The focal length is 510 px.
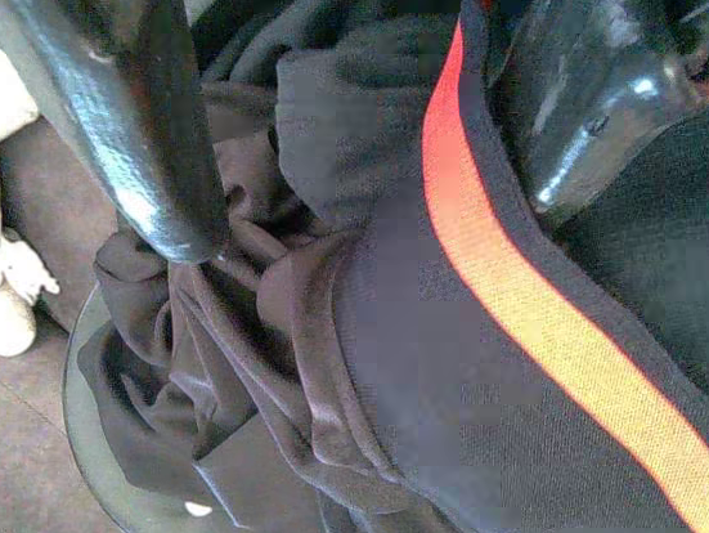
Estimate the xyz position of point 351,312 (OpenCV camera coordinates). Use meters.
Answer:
(-0.001, 0.010, 0.113)

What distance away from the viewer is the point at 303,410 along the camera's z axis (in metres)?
0.144

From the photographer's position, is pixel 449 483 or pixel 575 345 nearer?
pixel 575 345

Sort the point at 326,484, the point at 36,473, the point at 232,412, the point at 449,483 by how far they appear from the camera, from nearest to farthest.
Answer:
the point at 449,483 → the point at 326,484 → the point at 232,412 → the point at 36,473

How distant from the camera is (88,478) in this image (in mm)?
317

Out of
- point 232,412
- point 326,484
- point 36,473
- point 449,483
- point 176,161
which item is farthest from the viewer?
point 36,473

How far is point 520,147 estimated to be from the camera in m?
0.073

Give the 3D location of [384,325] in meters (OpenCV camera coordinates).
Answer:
(0.006, 0.012, 0.104)

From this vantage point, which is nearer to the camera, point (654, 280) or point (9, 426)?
point (654, 280)

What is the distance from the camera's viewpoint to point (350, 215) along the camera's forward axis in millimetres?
136

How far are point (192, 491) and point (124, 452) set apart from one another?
0.048 meters

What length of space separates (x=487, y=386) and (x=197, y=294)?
9.9cm

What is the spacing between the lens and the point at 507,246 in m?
0.076

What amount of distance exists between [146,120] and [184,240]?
0.027 metres

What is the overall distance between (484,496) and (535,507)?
10 mm

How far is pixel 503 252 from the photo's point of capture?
0.077 meters

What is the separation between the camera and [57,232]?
65.8 cm

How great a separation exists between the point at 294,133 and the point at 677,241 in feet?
0.294

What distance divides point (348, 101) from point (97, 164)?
2.87 inches

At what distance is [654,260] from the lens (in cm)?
8.8

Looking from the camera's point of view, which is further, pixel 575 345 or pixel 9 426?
pixel 9 426

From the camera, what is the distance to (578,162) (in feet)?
0.216

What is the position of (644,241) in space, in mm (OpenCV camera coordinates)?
(49, -4, 88)
